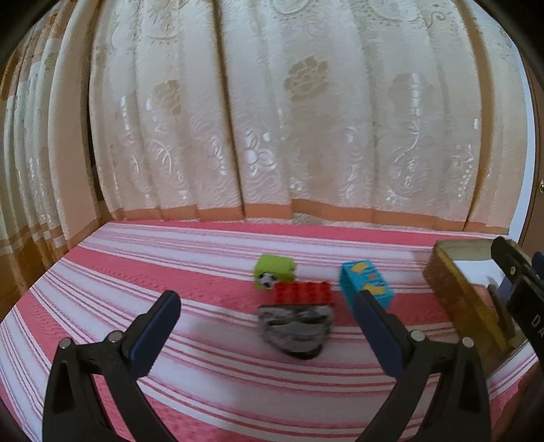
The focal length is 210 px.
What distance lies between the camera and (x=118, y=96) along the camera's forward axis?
281 mm

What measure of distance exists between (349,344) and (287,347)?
2.50 inches

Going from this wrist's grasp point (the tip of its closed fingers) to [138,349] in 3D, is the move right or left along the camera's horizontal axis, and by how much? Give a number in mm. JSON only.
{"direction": "left", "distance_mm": 49}

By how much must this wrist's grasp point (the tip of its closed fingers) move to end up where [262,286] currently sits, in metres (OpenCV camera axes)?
(-0.004, 0.028, 0.105)

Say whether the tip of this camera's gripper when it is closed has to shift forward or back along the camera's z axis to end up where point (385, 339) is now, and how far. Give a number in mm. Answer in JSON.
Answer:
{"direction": "back", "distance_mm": 63}

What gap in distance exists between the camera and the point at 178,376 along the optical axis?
0.137 m

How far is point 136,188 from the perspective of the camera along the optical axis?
0.395 metres

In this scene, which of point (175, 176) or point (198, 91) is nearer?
point (198, 91)

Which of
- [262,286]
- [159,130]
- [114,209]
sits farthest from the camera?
[114,209]

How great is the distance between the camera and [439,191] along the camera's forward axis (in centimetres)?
30.8

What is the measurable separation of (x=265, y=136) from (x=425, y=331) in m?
0.344

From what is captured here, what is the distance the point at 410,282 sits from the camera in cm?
22.7

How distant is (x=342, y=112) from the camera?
27.1cm

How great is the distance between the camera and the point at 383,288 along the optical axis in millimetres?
184

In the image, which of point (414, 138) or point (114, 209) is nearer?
point (414, 138)

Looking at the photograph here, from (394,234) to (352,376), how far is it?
29.5 cm

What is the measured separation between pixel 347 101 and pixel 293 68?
11.5cm

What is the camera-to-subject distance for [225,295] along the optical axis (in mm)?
232

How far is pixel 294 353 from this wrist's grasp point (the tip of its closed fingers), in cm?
7.7

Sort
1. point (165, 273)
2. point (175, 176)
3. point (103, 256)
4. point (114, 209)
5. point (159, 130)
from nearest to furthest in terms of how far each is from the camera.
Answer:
point (165, 273) → point (103, 256) → point (159, 130) → point (175, 176) → point (114, 209)

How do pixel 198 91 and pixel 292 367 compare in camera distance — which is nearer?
pixel 292 367

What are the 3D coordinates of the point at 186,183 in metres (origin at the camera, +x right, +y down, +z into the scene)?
(-0.159, -0.097, 0.385)

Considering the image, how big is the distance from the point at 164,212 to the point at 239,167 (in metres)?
0.208

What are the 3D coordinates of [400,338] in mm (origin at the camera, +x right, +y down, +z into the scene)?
(53, 41, 61)

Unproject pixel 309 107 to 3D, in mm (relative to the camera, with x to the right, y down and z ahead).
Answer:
(72, -208, 298)

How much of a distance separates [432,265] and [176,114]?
0.483 metres

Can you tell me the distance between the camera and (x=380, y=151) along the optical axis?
308mm
